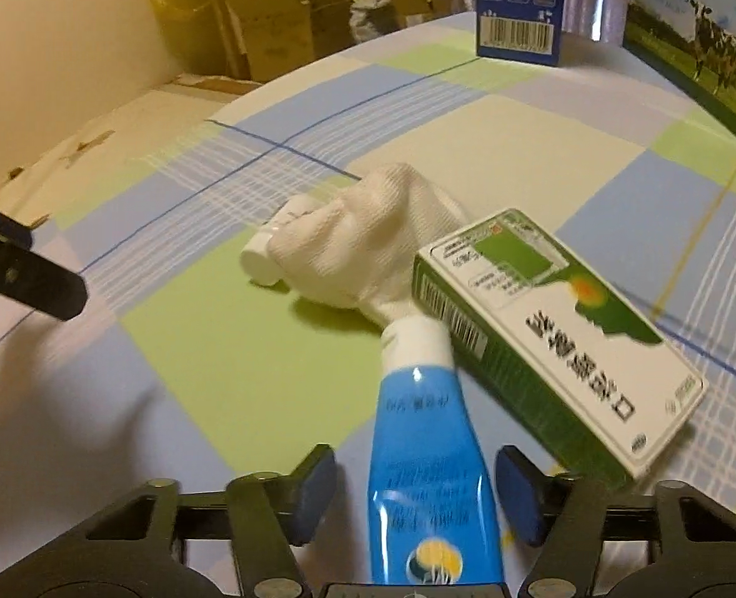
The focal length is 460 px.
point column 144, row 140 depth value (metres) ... 1.117
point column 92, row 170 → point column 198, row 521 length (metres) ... 1.265
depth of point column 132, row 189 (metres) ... 0.341
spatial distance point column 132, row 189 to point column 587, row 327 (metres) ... 0.344
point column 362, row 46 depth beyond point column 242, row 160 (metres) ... 0.163
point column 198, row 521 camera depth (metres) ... 0.081
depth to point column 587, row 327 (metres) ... 0.154
